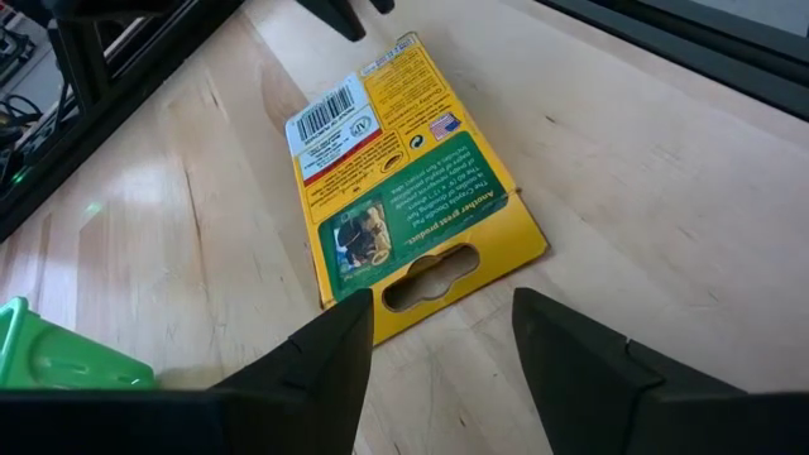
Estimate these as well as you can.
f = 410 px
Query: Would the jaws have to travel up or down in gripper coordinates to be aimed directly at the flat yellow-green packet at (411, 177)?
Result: Up.
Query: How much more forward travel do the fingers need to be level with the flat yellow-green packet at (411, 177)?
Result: 42 mm.
